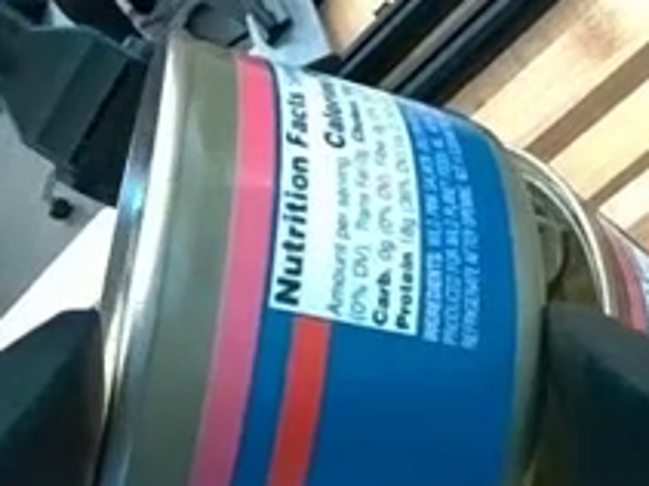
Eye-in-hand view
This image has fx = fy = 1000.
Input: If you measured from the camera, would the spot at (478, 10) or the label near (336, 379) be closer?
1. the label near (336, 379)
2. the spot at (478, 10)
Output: 1. the label near (336, 379)
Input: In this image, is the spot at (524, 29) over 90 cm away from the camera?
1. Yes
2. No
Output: 2. No
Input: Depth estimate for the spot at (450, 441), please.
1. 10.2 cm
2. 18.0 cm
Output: 1. 10.2 cm
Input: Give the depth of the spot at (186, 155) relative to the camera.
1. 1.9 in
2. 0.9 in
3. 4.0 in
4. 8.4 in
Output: 3. 4.0 in
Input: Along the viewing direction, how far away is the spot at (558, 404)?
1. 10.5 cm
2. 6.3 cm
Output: 1. 10.5 cm
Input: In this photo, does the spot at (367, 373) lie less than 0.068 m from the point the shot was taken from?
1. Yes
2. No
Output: 2. No
